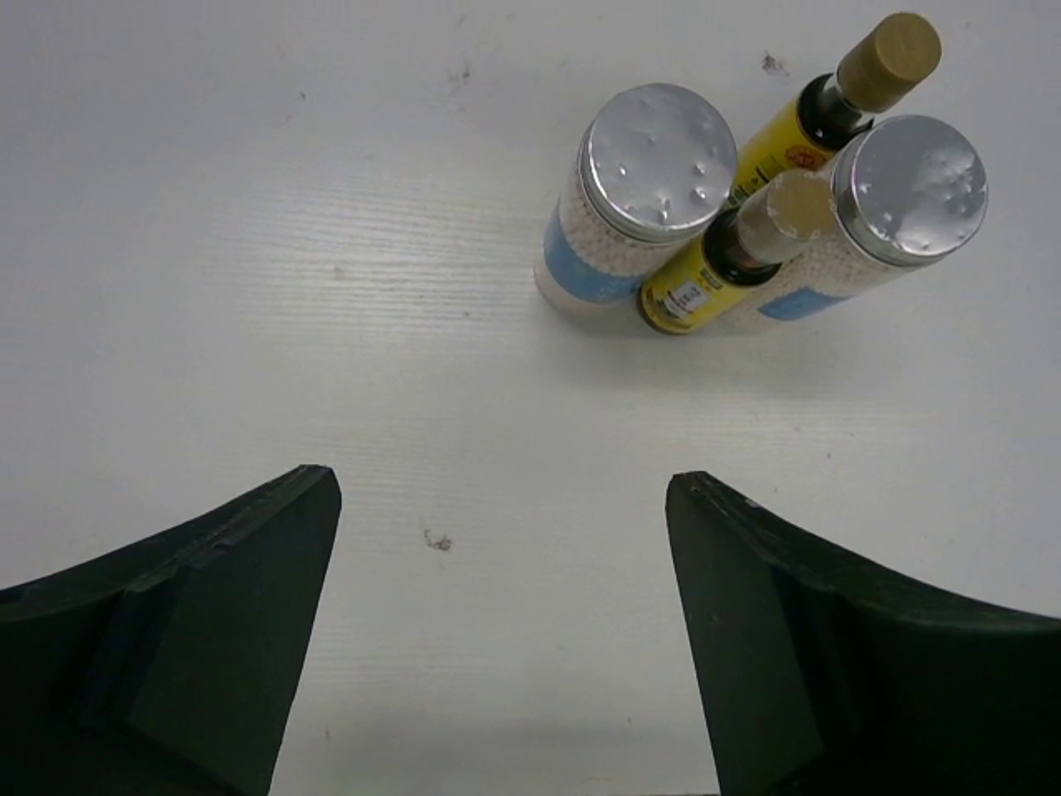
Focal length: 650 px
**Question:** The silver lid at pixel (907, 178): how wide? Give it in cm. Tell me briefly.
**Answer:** About 5.9 centimetres across.

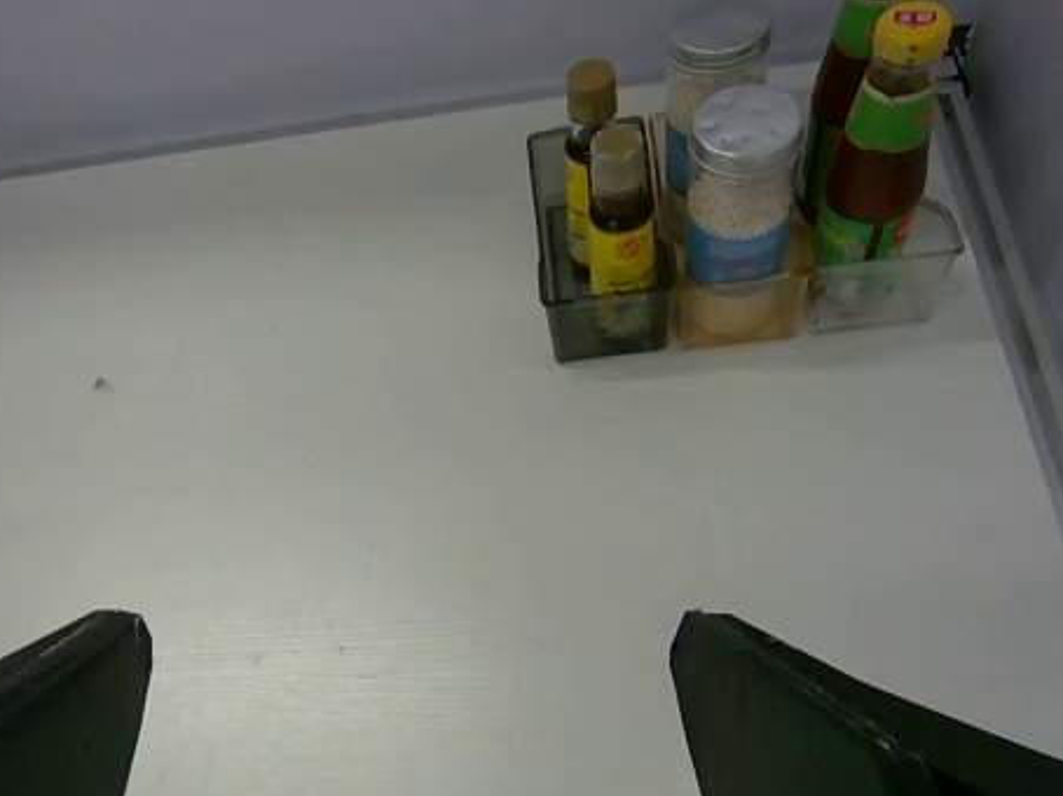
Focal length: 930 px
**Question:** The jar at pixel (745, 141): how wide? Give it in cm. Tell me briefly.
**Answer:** About 5.6 centimetres across.

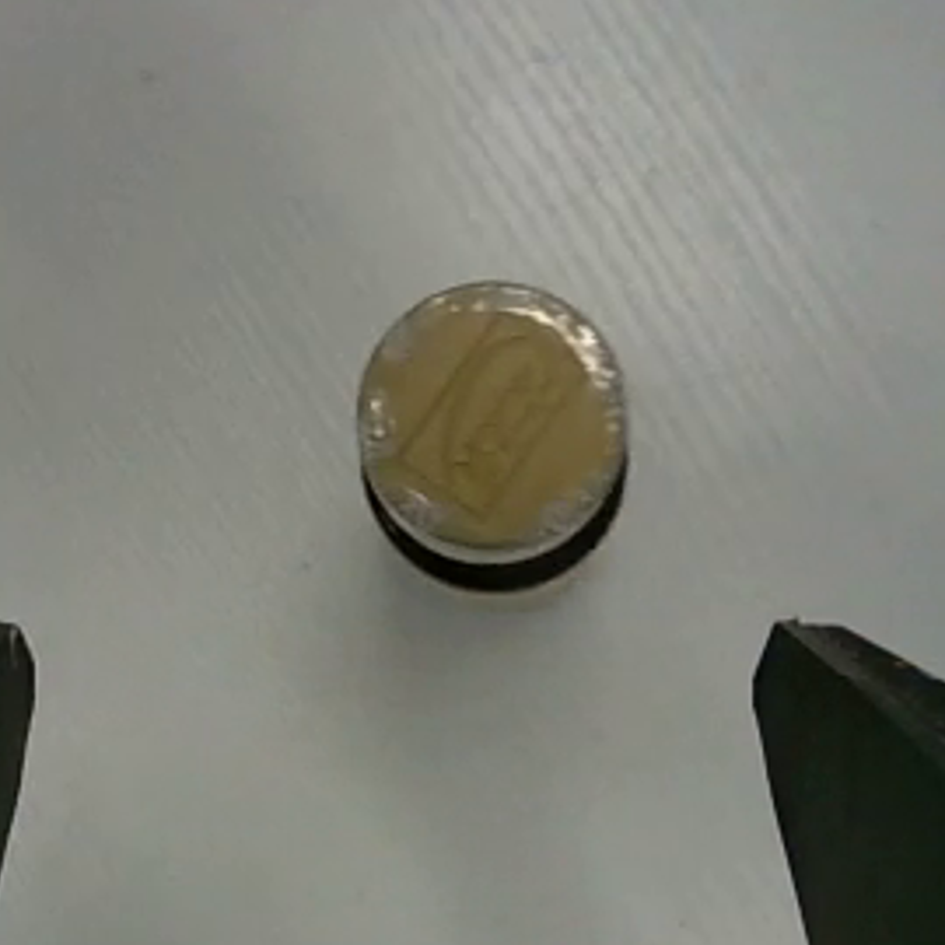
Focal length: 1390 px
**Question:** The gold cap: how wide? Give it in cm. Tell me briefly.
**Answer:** About 2.7 centimetres across.

